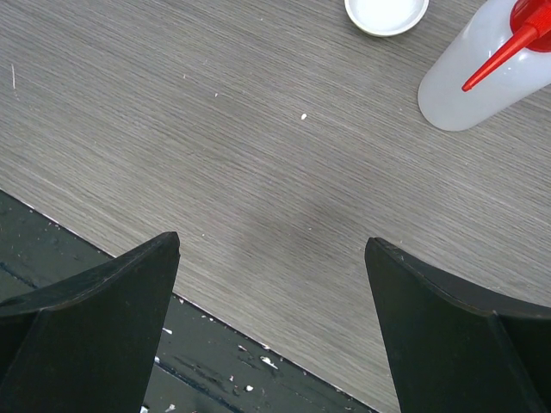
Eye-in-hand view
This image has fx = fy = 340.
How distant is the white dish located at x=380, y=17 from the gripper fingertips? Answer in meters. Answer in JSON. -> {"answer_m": 0.234}
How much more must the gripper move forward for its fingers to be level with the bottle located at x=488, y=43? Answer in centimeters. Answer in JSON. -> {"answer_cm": 10.2}
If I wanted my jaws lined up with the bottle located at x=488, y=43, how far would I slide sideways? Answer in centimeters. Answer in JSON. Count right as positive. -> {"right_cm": 11.7}
